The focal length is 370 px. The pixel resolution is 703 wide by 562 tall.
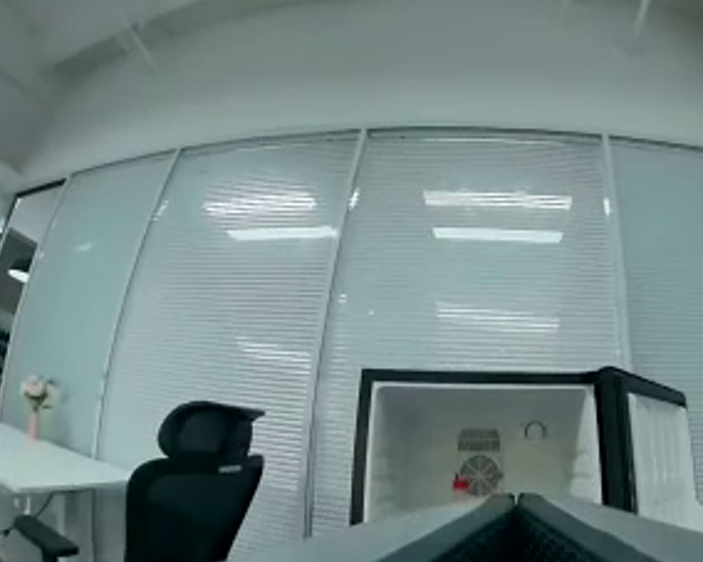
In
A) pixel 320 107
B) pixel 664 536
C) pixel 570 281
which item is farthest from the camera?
pixel 320 107

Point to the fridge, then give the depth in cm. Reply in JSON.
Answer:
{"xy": [419, 441], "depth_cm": 73.4}

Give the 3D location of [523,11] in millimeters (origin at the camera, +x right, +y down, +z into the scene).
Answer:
(791, -1508, 1670)

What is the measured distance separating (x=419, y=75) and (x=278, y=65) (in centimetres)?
81.5

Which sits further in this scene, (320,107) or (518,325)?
(320,107)

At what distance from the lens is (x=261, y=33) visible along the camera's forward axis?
2.227m

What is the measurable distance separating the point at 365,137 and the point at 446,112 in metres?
0.370

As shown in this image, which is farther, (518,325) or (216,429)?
(518,325)

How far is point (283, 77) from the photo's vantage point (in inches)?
77.63

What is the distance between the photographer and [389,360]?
4.180ft

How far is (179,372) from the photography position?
1.550 meters

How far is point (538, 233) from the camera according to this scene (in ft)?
4.073

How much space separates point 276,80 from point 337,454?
181.3 centimetres

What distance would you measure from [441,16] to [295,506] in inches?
92.71

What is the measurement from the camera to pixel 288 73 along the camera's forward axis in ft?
6.484

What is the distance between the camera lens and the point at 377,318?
1344 mm

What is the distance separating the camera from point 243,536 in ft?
4.037

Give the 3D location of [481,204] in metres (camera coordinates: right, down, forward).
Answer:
(0.476, -0.303, 1.366)
